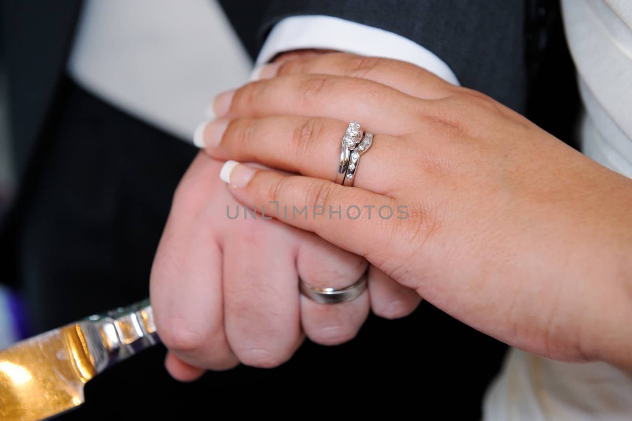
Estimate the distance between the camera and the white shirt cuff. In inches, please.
Its depth is about 10.2 inches.
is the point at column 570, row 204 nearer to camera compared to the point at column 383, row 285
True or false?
True
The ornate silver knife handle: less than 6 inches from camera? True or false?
False
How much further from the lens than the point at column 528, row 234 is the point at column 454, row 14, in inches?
Approximately 2.1 inches.
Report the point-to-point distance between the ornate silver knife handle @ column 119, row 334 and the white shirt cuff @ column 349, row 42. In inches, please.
Best guess: 5.3 inches.
